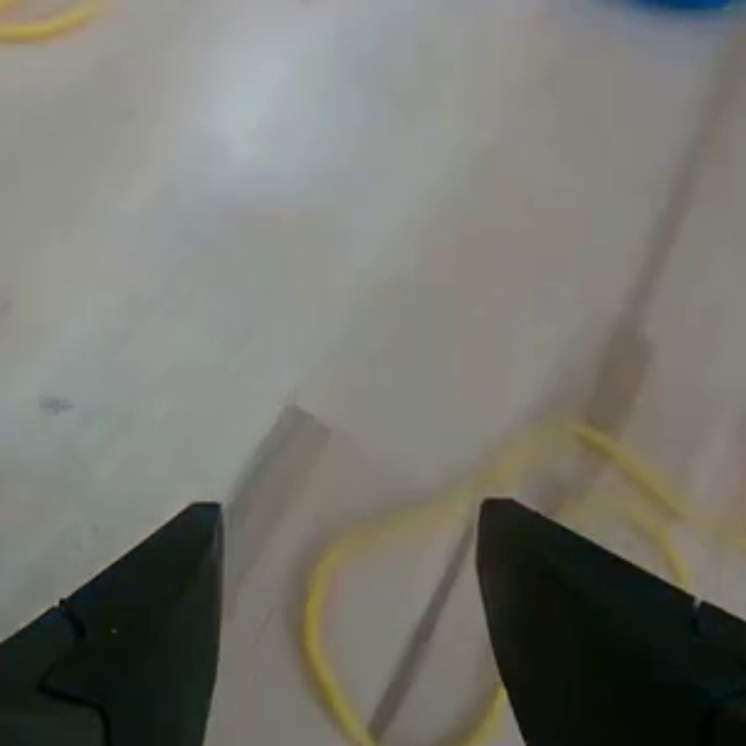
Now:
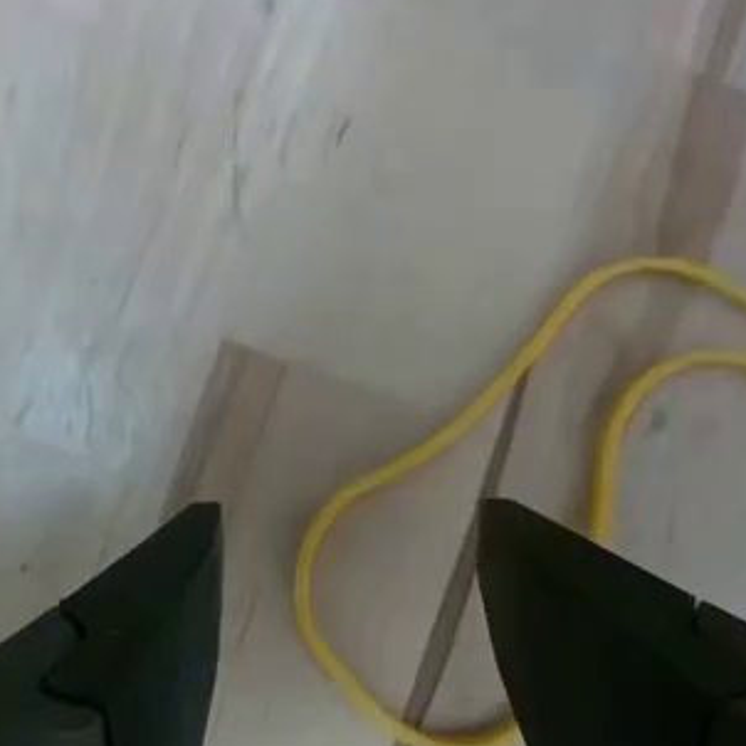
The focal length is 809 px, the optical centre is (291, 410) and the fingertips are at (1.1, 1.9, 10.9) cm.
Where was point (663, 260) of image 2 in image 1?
[591, 431]
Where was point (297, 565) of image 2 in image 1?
[309, 590]
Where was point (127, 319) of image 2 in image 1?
[225, 368]
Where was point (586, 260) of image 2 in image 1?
[542, 412]
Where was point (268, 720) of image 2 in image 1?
[254, 726]
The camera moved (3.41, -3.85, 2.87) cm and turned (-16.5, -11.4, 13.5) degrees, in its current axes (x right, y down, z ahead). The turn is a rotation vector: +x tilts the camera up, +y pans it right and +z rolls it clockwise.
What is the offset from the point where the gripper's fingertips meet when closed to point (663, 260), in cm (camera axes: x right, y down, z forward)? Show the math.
In image 1: (591, 431)
Lens distortion: small
Without the rotation = (591, 431) rotated by (16.5, 11.4, -13.5) degrees = (779, 79)
Disparity in y = 79 - 260 = -181 px
Pixels from centre = 79 - 410 = -331 px
Depth = (focal length · move down - pixels from centre · move ahead) / disparity = (809 · (-3.85) - (-331) · 2.87) / (-181) = (-3114.65 - (-949.97)) / (-181) = -2164.68 / (-181) = 12.0 cm
Right of the camera = (x - centre x) · depth / focal length = (663 - 291) · 12.0 / 809 = 5.5 cm
Down from the camera = (y - centre y) · depth / focal length = (260 - 410) · 12.0 / 809 = -2.2 cm
From the fingertips = (right, down, depth) - fingertips = (5.5, -2.2, 12.0) - (1.1, 1.9, 10.9) = (4.4, -4.1, 1.1) cm
Between the fingers? no
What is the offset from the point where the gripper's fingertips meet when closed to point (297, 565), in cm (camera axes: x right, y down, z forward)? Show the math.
In image 1: (309, 590)
Lens distortion: small
Without the rotation = (309, 590) rotated by (16.5, 11.4, -13.5) degrees = (485, 329)
Disparity in y = 329 - 565 = -236 px
Pixels from centre = 329 - 410 = -81 px
Depth = (focal length · move down - pixels from centre · move ahead) / disparity = (809 · (-3.85) - (-81) · 2.87) / (-236) = (-3114.65 - (-232.47)) / (-236) = -2882.18 / (-236) = 12.2 cm
Right of the camera = (x - centre x) · depth / focal length = (297 - 291) · 12.2 / 809 = 0.1 cm
Down from the camera = (y - centre y) · depth / focal length = (565 - 410) · 12.2 / 809 = 2.3 cm
From the fingertips = (right, down, depth) - fingertips = (0.1, 2.3, 12.2) - (1.1, 1.9, 10.9) = (-1.0, 0.4, 1.3) cm
Between the fingers? maybe
